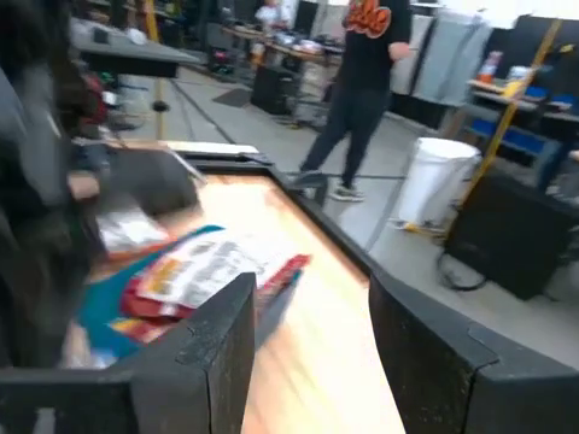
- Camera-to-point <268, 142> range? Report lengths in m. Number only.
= 3.56
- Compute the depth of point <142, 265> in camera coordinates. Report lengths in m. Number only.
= 0.35
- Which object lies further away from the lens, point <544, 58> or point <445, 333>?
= point <544, 58>
